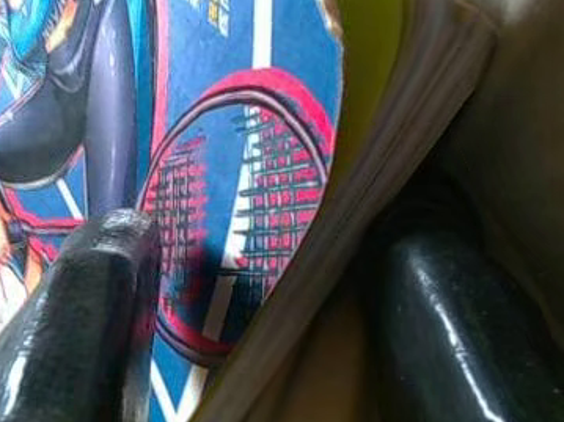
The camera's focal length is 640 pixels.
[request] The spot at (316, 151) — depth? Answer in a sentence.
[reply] From the lens, the spot at (316, 151) is about 8.3 cm away.
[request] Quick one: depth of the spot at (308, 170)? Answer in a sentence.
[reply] Along the camera's viewing axis, the spot at (308, 170) is 8.4 cm out.
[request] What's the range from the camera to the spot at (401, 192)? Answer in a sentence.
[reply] From where the picture was taken, the spot at (401, 192) is about 8.9 cm away.
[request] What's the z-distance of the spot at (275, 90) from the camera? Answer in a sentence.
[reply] The range from the camera to the spot at (275, 90) is 9.0 cm.
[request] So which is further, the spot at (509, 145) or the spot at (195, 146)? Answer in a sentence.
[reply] Looking at the spot at (509, 145) and the spot at (195, 146), the one further back is the spot at (195, 146).
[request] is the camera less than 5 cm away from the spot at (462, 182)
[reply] No.
